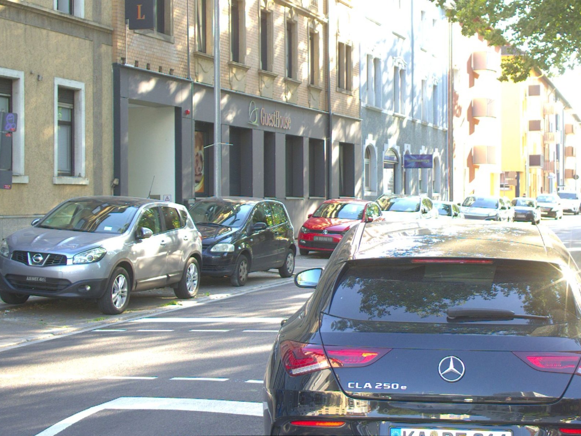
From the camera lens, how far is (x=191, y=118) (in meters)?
30.7

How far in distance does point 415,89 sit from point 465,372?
51.2 meters

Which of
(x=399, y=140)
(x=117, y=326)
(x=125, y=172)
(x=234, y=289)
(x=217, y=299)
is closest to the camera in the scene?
(x=117, y=326)

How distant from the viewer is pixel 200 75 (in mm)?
31506

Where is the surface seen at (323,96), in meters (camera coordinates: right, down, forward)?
(1.11, -4.07, 41.84)

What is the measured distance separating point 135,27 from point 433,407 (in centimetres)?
2347

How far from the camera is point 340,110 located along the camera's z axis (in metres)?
43.6

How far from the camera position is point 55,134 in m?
24.6

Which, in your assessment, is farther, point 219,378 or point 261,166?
point 261,166

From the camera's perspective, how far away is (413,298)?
18.0 ft

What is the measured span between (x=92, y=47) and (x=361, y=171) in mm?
21630

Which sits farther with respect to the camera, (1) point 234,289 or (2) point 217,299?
(1) point 234,289

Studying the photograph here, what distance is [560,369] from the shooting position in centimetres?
512

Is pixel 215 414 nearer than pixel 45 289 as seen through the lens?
Yes

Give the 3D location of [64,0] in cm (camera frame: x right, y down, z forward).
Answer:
(-453, -433, 2497)

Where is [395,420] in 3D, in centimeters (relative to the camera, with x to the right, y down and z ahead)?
(44, 84, 520)

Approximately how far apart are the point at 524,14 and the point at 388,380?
4138 centimetres

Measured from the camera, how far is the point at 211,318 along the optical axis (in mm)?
16717

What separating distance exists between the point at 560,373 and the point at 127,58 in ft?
76.1

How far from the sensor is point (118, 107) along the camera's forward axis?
27224 millimetres

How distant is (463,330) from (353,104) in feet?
132

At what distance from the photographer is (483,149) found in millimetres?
73123

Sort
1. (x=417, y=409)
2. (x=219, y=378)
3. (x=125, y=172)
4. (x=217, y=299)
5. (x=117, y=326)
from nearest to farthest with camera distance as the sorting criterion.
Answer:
(x=417, y=409), (x=219, y=378), (x=117, y=326), (x=217, y=299), (x=125, y=172)
